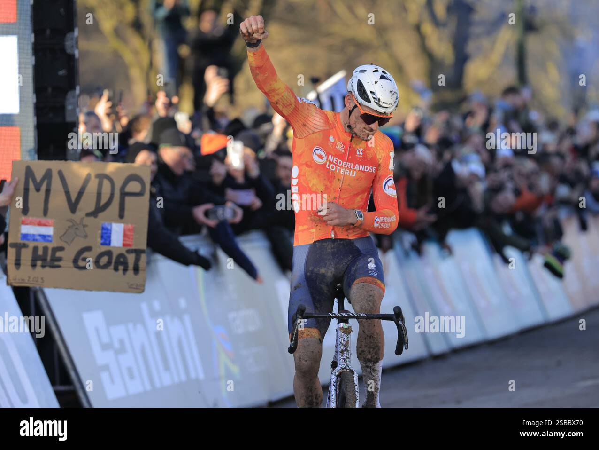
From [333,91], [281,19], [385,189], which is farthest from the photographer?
[281,19]

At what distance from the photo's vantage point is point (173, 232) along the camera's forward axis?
10963 millimetres

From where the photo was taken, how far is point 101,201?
966 centimetres

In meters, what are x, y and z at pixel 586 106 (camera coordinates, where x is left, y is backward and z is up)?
(-11.05, -46.01, 4.58)

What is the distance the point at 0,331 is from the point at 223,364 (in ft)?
8.39

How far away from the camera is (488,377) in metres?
12.9

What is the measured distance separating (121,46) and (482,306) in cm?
1148

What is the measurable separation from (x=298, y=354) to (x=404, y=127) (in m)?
9.24

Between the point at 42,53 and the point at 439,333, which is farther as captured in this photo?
the point at 439,333

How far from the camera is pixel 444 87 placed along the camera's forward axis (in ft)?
114

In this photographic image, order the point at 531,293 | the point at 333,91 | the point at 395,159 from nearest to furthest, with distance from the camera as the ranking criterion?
the point at 333,91
the point at 395,159
the point at 531,293

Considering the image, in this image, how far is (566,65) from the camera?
45.4m

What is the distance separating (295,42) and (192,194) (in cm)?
2446

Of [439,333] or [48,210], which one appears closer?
[48,210]

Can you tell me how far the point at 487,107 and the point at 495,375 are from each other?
24.0ft

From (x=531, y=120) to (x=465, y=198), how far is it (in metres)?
6.60

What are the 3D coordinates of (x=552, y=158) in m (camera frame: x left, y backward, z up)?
(-4.20, -19.81, 1.11)

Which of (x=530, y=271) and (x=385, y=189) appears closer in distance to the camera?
(x=385, y=189)

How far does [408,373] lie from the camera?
44.3 feet

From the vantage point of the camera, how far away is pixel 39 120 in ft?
31.6

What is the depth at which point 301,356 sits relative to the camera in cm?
746

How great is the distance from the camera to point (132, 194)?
9.78m

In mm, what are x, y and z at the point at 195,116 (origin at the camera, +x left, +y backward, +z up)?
(1157, -13346, 1212)
